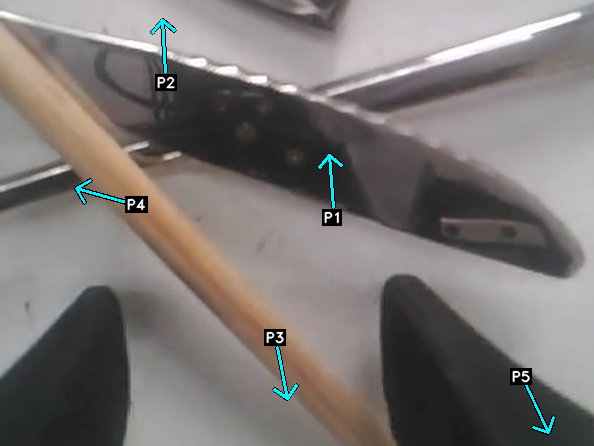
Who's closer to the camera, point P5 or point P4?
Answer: point P5
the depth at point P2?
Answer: 11.4cm
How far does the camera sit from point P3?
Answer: 14.1cm
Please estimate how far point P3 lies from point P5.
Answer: 7.1cm
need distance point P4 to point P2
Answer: 3.2cm
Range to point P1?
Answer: 11.5cm
